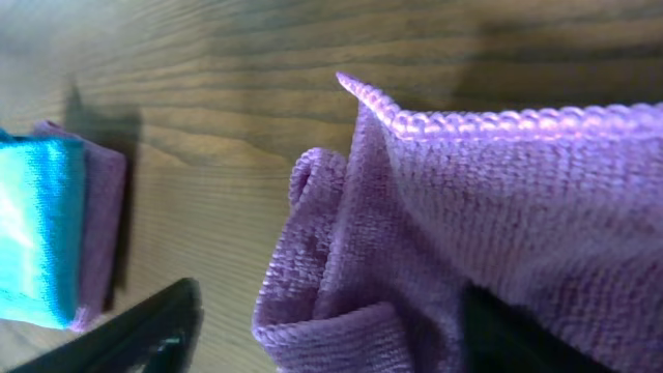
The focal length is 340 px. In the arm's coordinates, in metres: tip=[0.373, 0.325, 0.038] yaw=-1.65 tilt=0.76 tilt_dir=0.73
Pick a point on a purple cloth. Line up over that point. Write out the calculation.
Purple cloth: at (505, 200)
Spot straight below the gripper: (337, 304)
Gap right in the image ≈ 0.044 m
Gap up in the image ≈ 0.031 m
Image right, in the arm's axes = (cos(yaw), sin(yaw)) = (cos(-1.65), sin(-1.65)) = (-0.079, -0.997)
Image up, in the arm's axes = (-sin(yaw), cos(yaw)) = (0.997, -0.079)
Move = gap right × image right + gap up × image up = 0.044 × (-0.079, -0.997) + 0.031 × (0.997, -0.079) = (0.027, -0.046) m
Goal = tip + move = (0.373, 0.325) + (0.027, -0.046) = (0.400, 0.279) m
Length of the move = √(0.027² + (-0.046)²) = 0.053 m
Lined up before the move (within 0.02 m)? 0.053 ≥ 0.02, so no
